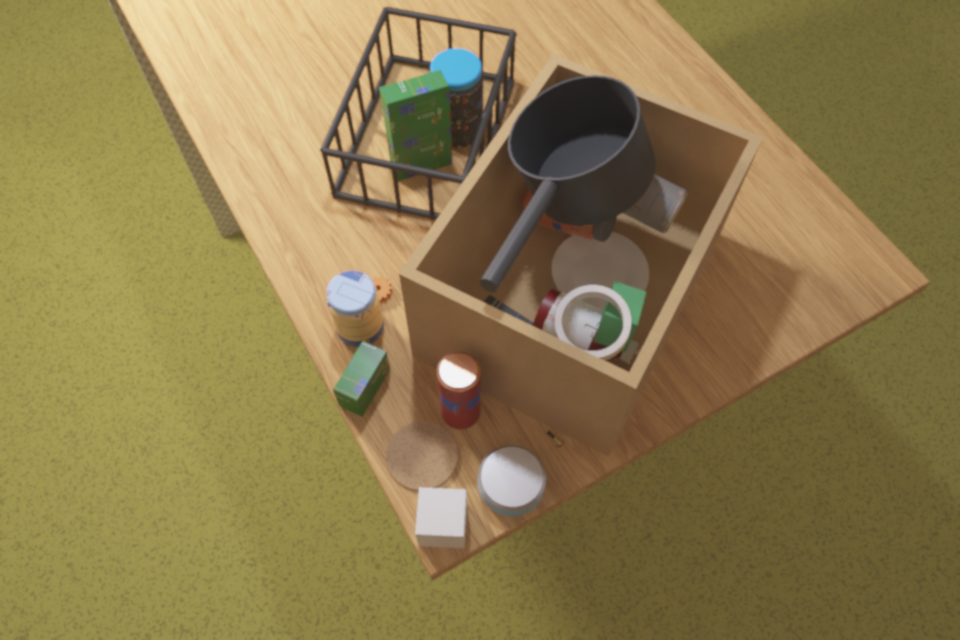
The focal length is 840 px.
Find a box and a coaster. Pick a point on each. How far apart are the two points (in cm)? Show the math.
Box: pixel (418, 122), depth: about 121.8 cm
Coaster: pixel (421, 455), depth: about 109.8 cm
Difference across the image: about 46.3 cm
Depth difference = 121.8 - 109.8 = 12.0 cm
Straight-line distance = sqrt(difference across the image^2 + depth difference^2) = sqrt(46.3^2 + 12.0^2) = 47.8 cm
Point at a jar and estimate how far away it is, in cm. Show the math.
Location: (355, 308)
Edges: (346, 271), (362, 340)
Apparent span = sqrt((362 - 346)^2 + (340 - 271)^2) = 71 px
True span: about 9.8 cm
Distance = focal length * true span / apparent span = 840 * 9.8 / 71 = 115.9 cm
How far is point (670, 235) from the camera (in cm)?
126.3
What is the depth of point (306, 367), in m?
2.206
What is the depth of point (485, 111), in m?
1.234
